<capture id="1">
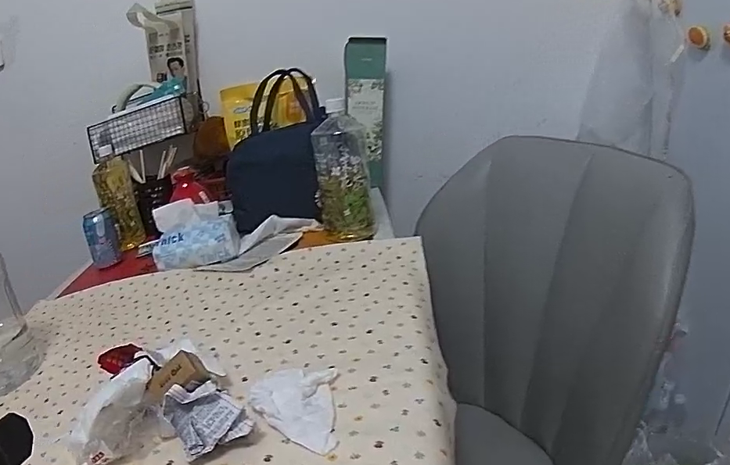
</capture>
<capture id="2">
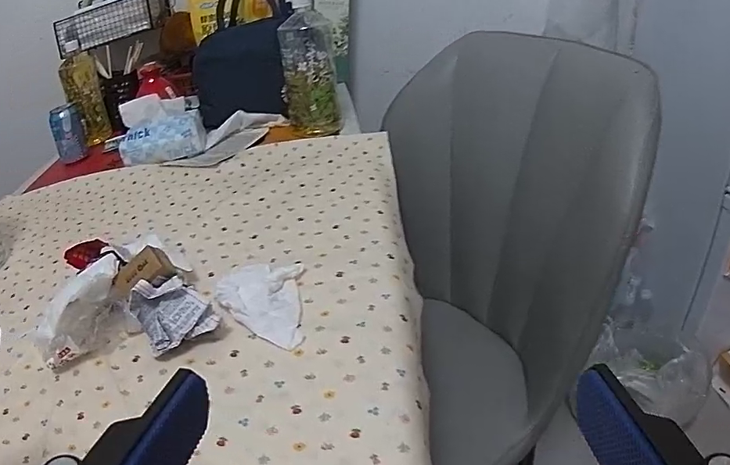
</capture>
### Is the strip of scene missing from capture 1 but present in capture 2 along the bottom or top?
bottom

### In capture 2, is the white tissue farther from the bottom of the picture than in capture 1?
yes

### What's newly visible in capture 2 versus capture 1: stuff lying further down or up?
down

